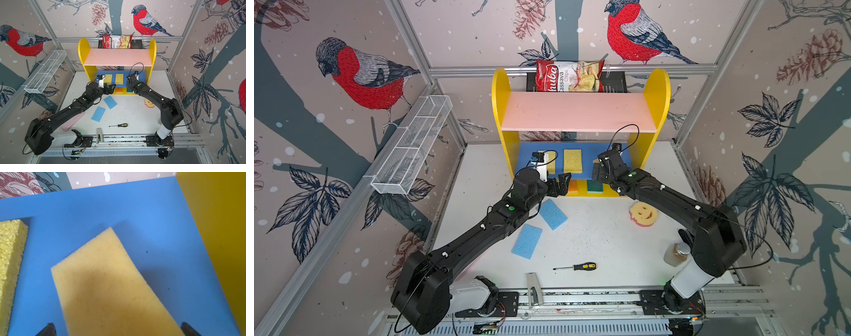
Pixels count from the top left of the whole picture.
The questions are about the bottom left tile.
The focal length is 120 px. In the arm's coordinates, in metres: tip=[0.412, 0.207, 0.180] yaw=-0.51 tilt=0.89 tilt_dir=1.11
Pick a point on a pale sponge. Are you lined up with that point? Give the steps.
Pale sponge: at (114, 292)
Where the gripper would land if lowered straight down: (116, 328)
Offset right in the image: about -0.002 m
Offset up in the image: about 0.024 m
Image right, in the arm's axes = (cos(yaw), sin(yaw)) = (cos(-0.51), sin(-0.51)) = (0.873, -0.488)
Image up, in the arm's axes = (-sin(yaw), cos(yaw)) = (0.488, 0.873)
Move = offset right * image right + offset up * image up = -0.002 * (0.873, -0.488) + 0.024 * (0.488, 0.873) = (0.010, 0.022) m
New position = tip + move = (0.412, 0.207) + (0.010, 0.022) = (0.422, 0.229) m
Length of the move = sqrt(0.010^2 + 0.022^2) = 0.024 m
Lined up (within 0.02 m)? 0.024 >= 0.02, so no
